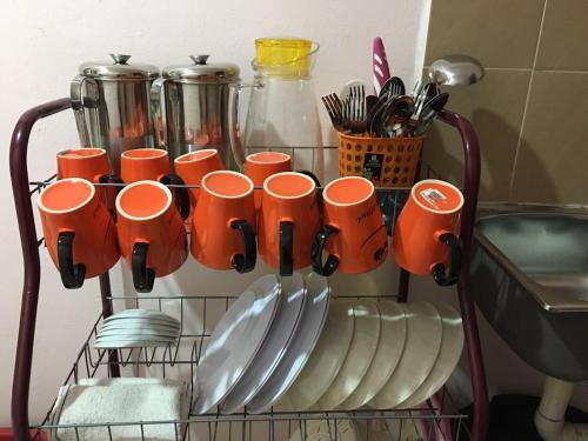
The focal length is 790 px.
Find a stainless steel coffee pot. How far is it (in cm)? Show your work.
Pixel: (114, 106)
Edge pixels: (111, 54), (118, 172)
Apparent size = √((118 − 111)² + (172 − 54)²) = 118 px
Physical size ≈ 17.9 cm
Distance from the camera = focal length × physical size ÷ apparent size = 790 × 17.9 ÷ 118 = 119.8 cm
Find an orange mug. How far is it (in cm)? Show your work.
Pixel: (149, 232)
Edge pixels: (144, 181), (152, 288)
Apparent size = √((152 − 144)² + (288 − 181)²) = 107 px
Physical size ≈ 14.3 cm
Distance from the camera = focal length × physical size ÷ apparent size = 790 × 14.3 ÷ 107 = 105.6 cm
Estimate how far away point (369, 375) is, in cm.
119.9
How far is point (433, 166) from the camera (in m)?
1.398
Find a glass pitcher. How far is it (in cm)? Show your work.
Pixel: (280, 105)
Edge pixels: (280, 38), (294, 168)
Apparent size = √((294 − 280)² + (168 − 38)²) = 131 px
Physical size ≈ 21.1 cm
Distance from the camera = focal length × physical size ÷ apparent size = 790 × 21.1 ÷ 131 = 127.2 cm
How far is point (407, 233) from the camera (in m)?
1.079
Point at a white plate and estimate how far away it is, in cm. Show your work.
Pixel: (235, 342)
Edge pixels: (195, 413), (273, 275)
Apparent size = √((273 − 195)² + (413 − 275)²) = 159 px
Physical size ≈ 24.8 cm
Distance from the camera = focal length × physical size ÷ apparent size = 790 × 24.8 ÷ 159 = 123.2 cm
